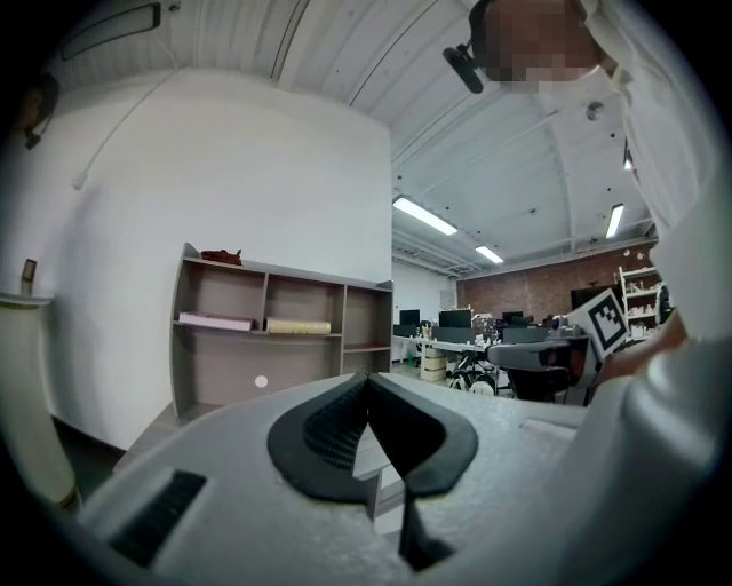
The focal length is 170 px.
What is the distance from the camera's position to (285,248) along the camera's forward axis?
0.75 meters

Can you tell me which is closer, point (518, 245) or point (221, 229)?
point (221, 229)

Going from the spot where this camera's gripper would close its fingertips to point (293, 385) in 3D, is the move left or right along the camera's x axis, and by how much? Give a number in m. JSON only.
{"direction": "left", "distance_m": 0.338}

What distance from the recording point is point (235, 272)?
587 mm

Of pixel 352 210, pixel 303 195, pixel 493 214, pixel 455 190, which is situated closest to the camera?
pixel 303 195

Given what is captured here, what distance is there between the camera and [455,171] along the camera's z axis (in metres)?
1.80

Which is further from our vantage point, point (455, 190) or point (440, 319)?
point (440, 319)

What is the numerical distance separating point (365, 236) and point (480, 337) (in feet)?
7.84

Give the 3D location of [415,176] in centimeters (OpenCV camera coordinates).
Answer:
(64.6, -150.3, 200.2)

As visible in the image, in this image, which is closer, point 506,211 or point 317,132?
point 317,132

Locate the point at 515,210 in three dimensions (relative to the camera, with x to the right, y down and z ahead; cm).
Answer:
(257.1, -139.4, 228.8)

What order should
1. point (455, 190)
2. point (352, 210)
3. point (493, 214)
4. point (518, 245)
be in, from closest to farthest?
point (352, 210) < point (455, 190) < point (493, 214) < point (518, 245)

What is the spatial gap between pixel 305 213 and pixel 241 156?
1.639 feet

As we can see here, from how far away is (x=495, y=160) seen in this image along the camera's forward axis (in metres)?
1.52

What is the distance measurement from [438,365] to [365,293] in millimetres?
2800

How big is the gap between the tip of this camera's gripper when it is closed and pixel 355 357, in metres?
0.80

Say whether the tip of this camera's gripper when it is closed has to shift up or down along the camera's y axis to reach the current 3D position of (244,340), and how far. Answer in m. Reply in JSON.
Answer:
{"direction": "down", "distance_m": 0.153}

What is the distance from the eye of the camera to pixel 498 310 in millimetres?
4447

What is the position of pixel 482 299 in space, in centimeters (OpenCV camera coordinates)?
(365.0, 28.5, 488.6)

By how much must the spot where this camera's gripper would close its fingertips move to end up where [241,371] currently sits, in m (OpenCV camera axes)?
(-0.525, 0.283, 0.476)

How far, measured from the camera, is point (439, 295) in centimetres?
526.5

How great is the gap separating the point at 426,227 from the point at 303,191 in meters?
2.81

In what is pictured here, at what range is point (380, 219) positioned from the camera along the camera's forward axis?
3.512 ft

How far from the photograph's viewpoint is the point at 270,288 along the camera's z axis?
691mm

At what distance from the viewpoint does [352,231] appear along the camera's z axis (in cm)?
95.1

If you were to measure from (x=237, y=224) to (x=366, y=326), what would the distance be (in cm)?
80.4

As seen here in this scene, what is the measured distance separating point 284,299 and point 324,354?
31.5 centimetres
